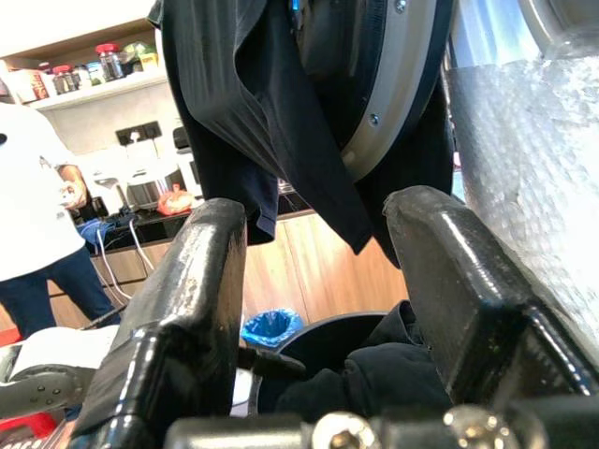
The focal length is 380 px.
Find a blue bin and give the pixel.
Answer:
(271, 328)

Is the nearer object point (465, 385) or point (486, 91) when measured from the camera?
point (465, 385)

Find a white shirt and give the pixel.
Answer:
(32, 187)

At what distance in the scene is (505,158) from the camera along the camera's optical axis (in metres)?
0.22

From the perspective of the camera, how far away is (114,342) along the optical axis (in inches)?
2.52

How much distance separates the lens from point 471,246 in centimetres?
6.5

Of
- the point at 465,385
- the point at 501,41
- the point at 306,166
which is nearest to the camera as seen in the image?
the point at 465,385

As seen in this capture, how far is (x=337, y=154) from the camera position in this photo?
318 mm

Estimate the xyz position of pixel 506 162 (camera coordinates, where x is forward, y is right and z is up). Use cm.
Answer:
(22.2, 12.2, 3.4)

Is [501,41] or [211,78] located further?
[211,78]

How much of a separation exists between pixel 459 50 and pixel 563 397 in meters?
0.27

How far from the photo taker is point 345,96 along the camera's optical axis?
0.33 metres

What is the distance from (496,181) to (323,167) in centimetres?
12.8

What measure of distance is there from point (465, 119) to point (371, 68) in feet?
0.28

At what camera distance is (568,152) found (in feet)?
0.54

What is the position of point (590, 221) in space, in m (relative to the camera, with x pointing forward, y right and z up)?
(0.153, 0.118, 0.000)

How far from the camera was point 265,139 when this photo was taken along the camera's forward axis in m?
0.39

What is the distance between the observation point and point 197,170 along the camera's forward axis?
1.834 ft

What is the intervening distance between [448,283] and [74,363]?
0.32 m
